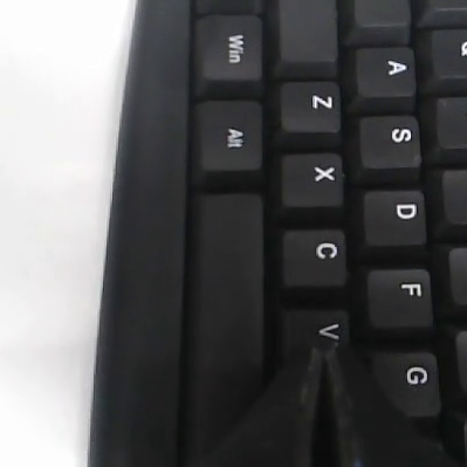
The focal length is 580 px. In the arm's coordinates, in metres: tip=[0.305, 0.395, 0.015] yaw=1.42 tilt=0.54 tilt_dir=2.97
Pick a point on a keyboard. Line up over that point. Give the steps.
Keyboard: pixel (434, 186)
Spot straight below the gripper: (321, 417)
Offset right in the image ≈ 0.026 m
Offset up in the image ≈ 0.054 m
Image right, in the arm's axes = (cos(yaw), sin(yaw)) = (cos(1.42), sin(1.42)) = (0.150, 0.989)
Image up, in the arm's axes = (-sin(yaw), cos(yaw)) = (-0.989, 0.150)
Move = offset right × image right + offset up × image up = 0.026 × (0.150, 0.989) + 0.054 × (-0.989, 0.150) = (-0.050, 0.034) m
Goal = tip + move = (0.305, 0.395) + (-0.050, 0.034) = (0.255, 0.429) m
Distance to move = √((-0.050)² + 0.034²) = 0.060 m
Lined up to begin with (within 0.02 m)? 0.060 ≥ 0.02, so no
